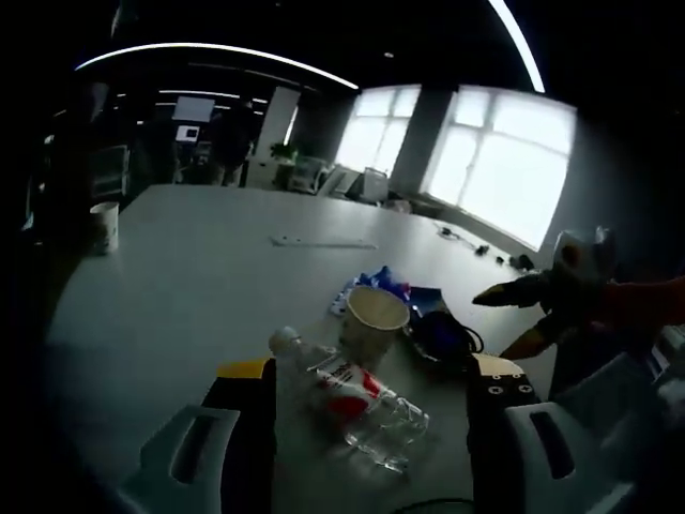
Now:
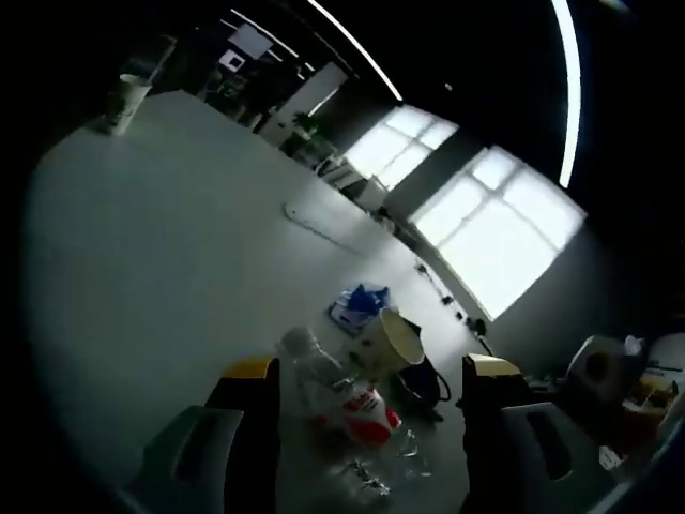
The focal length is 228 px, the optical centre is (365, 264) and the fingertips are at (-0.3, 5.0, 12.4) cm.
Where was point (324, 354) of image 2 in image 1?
[317, 345]
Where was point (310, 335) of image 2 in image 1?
[291, 333]
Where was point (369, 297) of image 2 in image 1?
[370, 281]
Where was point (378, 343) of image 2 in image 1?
[351, 321]
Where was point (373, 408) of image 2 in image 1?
[347, 382]
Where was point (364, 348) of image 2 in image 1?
[345, 330]
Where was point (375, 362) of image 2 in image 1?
[358, 340]
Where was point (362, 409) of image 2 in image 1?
[332, 387]
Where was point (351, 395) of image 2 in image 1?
[324, 375]
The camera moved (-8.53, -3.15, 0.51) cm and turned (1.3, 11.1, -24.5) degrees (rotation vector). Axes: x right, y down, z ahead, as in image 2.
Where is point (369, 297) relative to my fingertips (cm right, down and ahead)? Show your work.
Same point in image 1: (370, 281)
Lens distortion: small
Without the rotation = (370, 281) rotated by (-1.3, -11.1, 24.5) degrees = (318, 278)
Disparity in x = 318 - 369 = -51 px
Pixels from centre = 318 - 365 = -47 px
Depth = (focal length * move right - pixels from centre * move ahead) / disparity = (228 * (-8.53) - (-47) * 0.51) / (-51) = (-1944.84 - (-23.97)) / (-51) = -1920.87 / (-51) = 37.7 cm
Right of the camera: about 0.8 cm
Down from the camera: about 5.3 cm
From the fingertips = (right, down, depth) - fingertips = (0.8, 5.3, 37.7) - (-0.3, 5.0, 12.4) = (1.1, 0.3, 25.3) cm
Is that point where the fingertips would close? no
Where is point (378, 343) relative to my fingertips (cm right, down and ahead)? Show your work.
Same point in image 1: (351, 321)
Lens distortion: small
Without the rotation = (351, 321) rotated by (-1.3, -11.1, 24.5) degrees = (282, 308)
Disparity in x = 282 - 378 = -96 px
Pixels from centre = 282 - 365 = -83 px
Depth = (focal length * move right - pixels from centre * move ahead) / disparity = (228 * (-8.53) - (-83) * 0.51) / (-96) = (-1944.84 - (-42.33)) / (-96) = -1902.51 / (-96) = 19.8 cm
Right of the camera: about 1.2 cm
Down from the camera: about 7.1 cm
From the fingertips = (right, down, depth) - fingertips = (1.2, 7.1, 19.8) - (-0.3, 5.0, 12.4) = (1.5, 2.1, 7.4) cm
Is that point where the fingertips would close? no
